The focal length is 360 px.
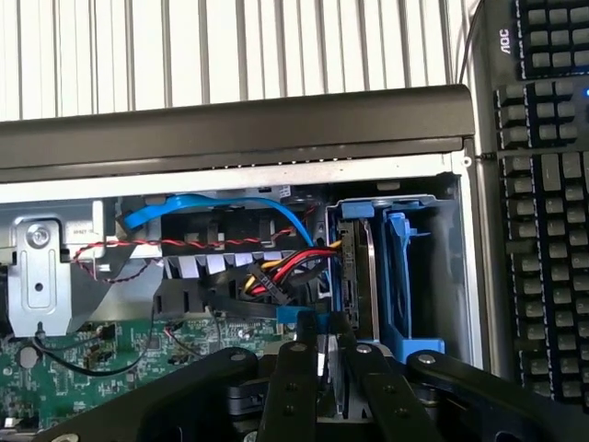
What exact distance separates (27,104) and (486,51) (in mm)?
471

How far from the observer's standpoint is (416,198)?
7.96 inches

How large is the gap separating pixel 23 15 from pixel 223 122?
374 mm

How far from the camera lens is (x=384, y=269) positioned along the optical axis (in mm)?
231

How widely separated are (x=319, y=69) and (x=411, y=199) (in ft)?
0.733

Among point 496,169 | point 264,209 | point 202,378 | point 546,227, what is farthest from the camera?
point 496,169

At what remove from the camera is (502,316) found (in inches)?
13.13

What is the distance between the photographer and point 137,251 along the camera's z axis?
0.263 metres

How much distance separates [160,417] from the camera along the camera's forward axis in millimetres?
82

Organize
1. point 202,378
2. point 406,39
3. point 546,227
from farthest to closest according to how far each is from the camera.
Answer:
point 406,39, point 546,227, point 202,378

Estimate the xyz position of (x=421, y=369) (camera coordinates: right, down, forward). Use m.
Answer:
(0.036, 0.041, 0.101)

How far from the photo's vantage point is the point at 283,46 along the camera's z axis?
1.222 ft

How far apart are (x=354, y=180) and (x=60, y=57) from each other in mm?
382

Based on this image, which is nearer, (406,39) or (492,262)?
(492,262)

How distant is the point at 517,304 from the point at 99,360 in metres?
0.382

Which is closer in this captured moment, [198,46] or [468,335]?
[468,335]

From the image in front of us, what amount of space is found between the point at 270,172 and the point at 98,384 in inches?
11.73

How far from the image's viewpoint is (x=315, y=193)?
209 mm

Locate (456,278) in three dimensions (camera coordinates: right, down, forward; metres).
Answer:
(0.090, 0.030, 0.200)

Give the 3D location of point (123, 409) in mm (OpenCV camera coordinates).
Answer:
(-38, 41, 80)

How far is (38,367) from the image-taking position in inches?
13.81

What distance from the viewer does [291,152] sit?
0.184 meters

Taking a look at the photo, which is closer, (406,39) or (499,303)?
(499,303)
